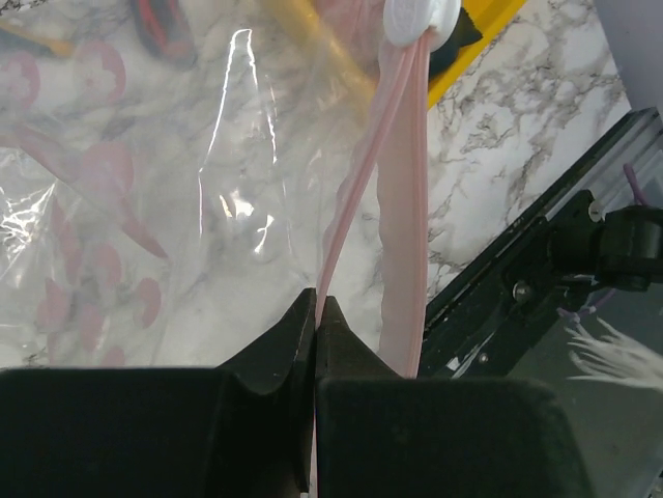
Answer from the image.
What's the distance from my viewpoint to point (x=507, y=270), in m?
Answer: 0.503
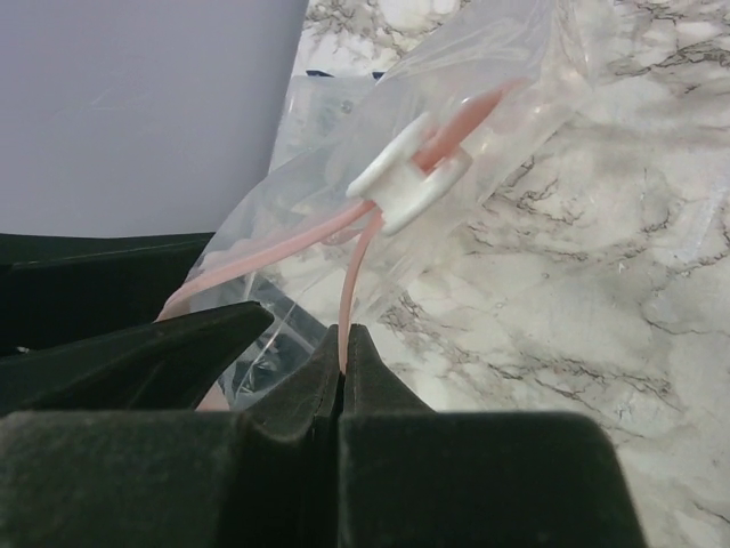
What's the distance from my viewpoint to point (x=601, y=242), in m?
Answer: 0.300
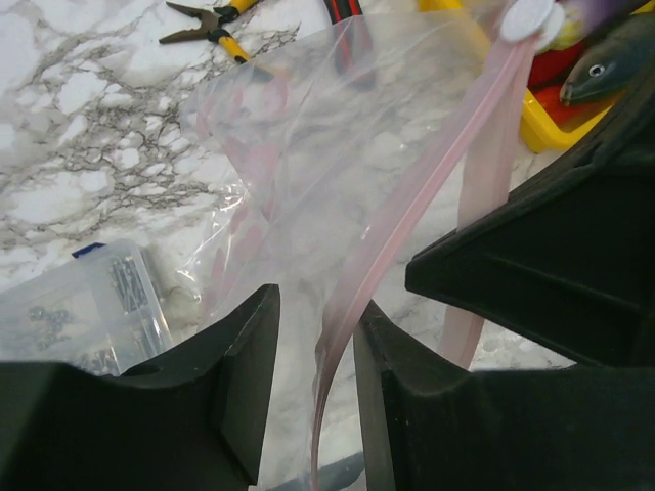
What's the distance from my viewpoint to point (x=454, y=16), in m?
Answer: 0.356
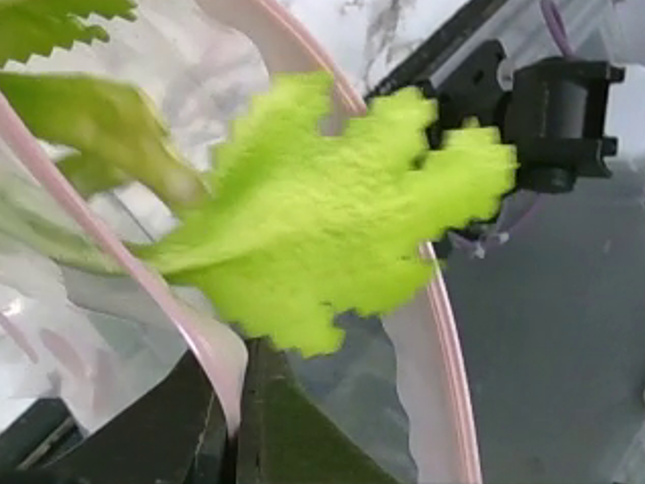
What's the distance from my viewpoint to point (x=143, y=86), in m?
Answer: 0.460
